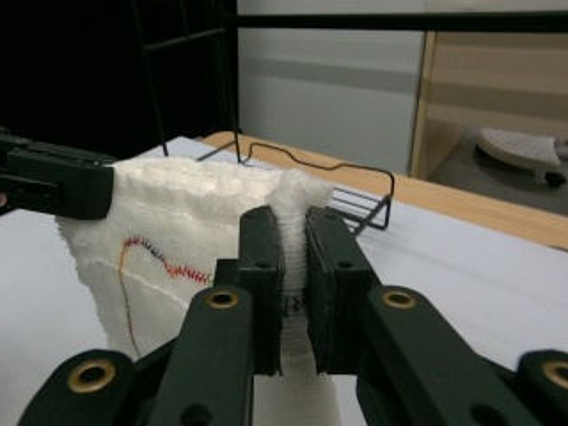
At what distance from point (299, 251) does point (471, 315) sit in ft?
0.874

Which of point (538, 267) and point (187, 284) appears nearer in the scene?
point (187, 284)

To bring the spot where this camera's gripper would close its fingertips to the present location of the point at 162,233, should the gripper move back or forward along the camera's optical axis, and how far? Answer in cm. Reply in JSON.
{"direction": "forward", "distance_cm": 2.9}

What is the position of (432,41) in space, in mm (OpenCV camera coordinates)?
(494, -575, 1327)

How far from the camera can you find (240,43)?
1.778 meters

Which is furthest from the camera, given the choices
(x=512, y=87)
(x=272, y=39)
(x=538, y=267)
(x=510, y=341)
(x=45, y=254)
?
(x=272, y=39)

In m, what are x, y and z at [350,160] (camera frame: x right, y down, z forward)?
(0.288, -0.230, 1.725)

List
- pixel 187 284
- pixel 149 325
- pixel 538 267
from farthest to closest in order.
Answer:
pixel 538 267 → pixel 149 325 → pixel 187 284

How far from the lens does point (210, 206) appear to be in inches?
4.97

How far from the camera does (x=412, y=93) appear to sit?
1421mm

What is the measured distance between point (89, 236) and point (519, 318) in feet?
1.013

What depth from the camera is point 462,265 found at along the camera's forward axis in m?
0.360

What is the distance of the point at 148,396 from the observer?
0.196 feet

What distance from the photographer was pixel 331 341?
79 millimetres

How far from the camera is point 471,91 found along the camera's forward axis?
134.2 cm

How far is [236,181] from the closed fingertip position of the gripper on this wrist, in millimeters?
28

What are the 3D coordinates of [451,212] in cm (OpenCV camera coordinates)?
(19.3, -0.1, 46.3)

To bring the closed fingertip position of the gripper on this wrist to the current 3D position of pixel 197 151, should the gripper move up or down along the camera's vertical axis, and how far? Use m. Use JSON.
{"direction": "up", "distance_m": 0.106}

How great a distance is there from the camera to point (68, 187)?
0.497ft

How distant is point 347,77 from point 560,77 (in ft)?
2.221

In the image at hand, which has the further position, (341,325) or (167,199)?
(167,199)

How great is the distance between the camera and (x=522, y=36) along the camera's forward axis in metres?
1.192

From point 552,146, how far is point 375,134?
2.483ft

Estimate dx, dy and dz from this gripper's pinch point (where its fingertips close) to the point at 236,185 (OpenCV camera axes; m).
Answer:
(-0.016, -0.015, 0.014)

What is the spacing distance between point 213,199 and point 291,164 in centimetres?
47.3

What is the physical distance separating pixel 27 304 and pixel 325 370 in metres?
0.363

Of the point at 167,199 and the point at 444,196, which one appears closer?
the point at 167,199
